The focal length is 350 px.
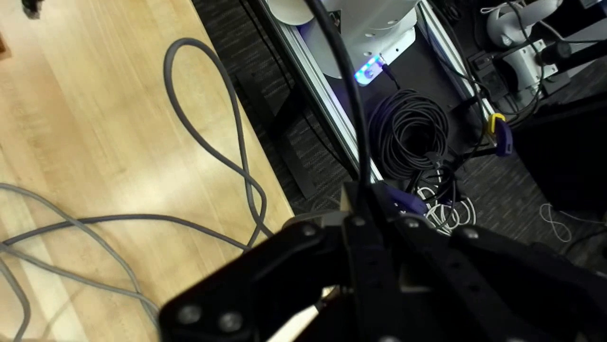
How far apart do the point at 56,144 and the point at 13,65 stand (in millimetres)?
102

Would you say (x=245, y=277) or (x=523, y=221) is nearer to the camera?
(x=245, y=277)

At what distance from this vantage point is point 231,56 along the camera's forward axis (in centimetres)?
139.9

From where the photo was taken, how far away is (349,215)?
13.1 cm

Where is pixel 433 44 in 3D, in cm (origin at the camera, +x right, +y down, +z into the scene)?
(24.8, -24.1, 66.6)

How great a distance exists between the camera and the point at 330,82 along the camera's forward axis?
1.974ft

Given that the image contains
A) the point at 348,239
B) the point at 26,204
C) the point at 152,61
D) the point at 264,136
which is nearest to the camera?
the point at 348,239

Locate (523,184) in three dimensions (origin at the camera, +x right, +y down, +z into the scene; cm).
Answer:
(115.6, 7.1, 183.3)

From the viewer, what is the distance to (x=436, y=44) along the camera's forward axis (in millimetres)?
663

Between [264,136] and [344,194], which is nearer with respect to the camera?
[344,194]

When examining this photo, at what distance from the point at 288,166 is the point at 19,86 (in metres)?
1.05

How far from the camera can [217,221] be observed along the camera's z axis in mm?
426

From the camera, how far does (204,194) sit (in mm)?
427

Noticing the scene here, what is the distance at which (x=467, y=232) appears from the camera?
0.390ft

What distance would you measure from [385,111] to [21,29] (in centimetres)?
50.1

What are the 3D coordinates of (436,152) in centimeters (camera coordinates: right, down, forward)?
(22.5, -3.1, 59.3)

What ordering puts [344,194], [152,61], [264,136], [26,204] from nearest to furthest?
[344,194] < [26,204] < [152,61] < [264,136]

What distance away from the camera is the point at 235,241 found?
0.42 m

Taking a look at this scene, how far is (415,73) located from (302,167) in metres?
0.82

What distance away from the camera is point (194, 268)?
1.343 feet

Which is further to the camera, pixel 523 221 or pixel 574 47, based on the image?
pixel 523 221

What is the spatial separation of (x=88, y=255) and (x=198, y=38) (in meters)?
0.29

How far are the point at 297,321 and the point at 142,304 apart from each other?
342 millimetres
